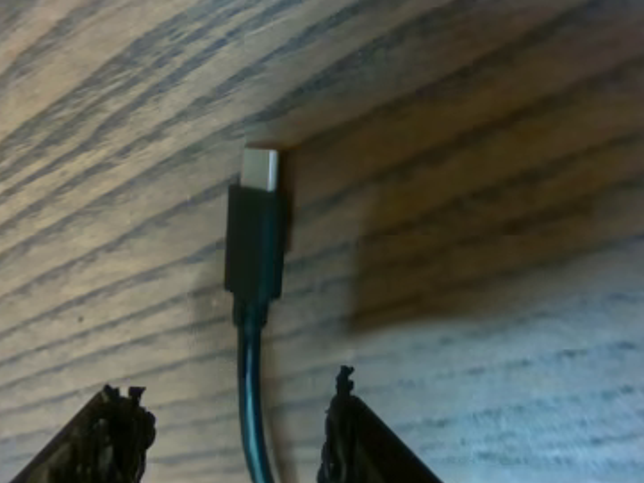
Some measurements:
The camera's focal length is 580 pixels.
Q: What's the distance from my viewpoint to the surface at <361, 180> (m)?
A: 0.107 m, roughly.
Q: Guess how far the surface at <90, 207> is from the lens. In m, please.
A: Approximately 0.123 m.
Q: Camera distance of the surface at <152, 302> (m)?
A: Estimated at 0.127 m.
